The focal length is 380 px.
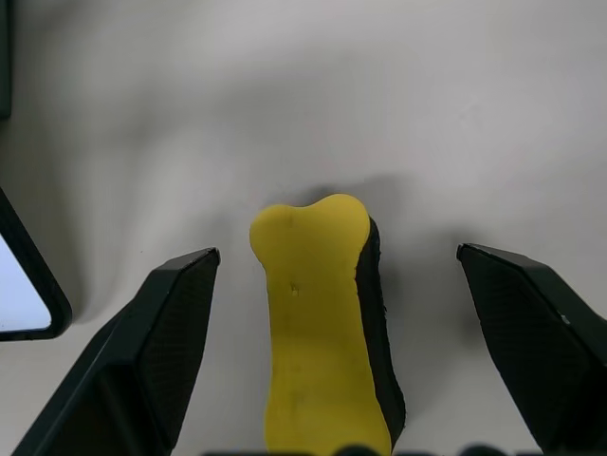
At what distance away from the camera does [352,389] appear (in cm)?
8.9

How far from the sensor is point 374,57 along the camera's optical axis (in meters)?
0.116

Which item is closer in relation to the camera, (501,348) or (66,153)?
(501,348)

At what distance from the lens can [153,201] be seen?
0.133 metres

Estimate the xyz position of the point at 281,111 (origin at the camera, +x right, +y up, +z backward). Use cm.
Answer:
(-0.6, 3.8, -12.3)

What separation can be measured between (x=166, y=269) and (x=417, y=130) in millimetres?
82

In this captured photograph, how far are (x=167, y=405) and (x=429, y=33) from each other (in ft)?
0.393

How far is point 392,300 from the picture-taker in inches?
4.36

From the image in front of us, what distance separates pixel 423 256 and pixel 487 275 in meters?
0.024

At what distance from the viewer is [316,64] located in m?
0.120

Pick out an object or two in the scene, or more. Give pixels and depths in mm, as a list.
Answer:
- yellow eraser [318, 322]: 94 mm

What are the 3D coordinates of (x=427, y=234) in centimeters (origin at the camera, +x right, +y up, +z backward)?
(3.8, -0.2, -11.1)

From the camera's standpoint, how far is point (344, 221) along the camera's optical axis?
0.317 feet

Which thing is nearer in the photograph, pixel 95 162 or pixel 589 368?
pixel 589 368

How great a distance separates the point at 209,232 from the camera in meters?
0.128

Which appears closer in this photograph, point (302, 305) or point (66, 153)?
point (302, 305)

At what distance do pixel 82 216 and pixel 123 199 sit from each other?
0.057 feet

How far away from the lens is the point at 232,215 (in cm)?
12.7
